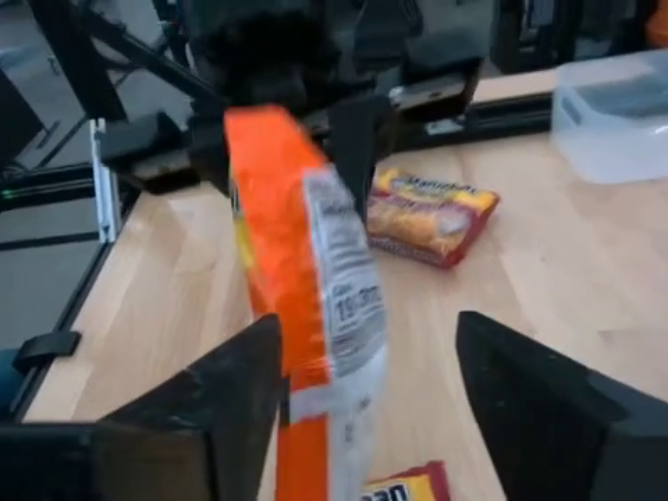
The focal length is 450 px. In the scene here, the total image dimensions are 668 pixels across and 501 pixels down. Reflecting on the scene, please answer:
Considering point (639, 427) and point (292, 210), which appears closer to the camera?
point (639, 427)

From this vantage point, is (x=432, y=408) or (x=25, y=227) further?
(x=25, y=227)

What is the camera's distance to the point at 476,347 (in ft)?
0.309

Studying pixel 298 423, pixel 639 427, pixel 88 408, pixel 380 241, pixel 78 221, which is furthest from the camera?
pixel 78 221

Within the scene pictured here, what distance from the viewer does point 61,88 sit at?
11.621ft

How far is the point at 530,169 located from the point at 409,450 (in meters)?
0.354

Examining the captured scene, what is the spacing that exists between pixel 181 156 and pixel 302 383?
15.2cm

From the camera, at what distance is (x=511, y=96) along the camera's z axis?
60.2 cm

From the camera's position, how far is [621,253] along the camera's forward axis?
15.71 inches

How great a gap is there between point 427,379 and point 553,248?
0.183 m

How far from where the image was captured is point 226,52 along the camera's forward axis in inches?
7.49

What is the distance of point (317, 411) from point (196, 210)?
18.69 inches

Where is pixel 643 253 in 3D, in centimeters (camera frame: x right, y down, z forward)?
(26.9, 0.3, 39.5)

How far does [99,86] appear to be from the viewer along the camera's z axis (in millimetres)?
515

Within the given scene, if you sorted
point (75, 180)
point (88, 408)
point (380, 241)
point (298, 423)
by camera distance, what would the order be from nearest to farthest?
point (298, 423), point (88, 408), point (380, 241), point (75, 180)

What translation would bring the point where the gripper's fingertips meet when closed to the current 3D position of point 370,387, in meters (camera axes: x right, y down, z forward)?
(0.002, 0.019, 0.015)

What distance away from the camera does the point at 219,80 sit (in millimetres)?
205

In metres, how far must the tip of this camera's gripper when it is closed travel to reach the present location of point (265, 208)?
0.040

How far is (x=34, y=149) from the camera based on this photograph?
283.0cm

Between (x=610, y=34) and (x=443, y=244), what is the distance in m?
2.791

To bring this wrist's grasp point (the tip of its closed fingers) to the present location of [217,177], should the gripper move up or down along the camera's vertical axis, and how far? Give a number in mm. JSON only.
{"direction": "up", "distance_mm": 53}

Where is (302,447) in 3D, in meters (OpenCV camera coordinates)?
(-0.008, 0.050, 0.113)

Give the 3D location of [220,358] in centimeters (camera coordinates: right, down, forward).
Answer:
(-2.0, 1.9, 7.8)

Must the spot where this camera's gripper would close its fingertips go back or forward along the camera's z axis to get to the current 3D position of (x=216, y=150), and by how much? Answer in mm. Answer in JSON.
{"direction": "forward", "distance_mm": 91}

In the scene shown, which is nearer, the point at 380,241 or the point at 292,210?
the point at 292,210

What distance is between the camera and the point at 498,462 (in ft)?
0.282

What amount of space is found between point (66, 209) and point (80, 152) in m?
0.596
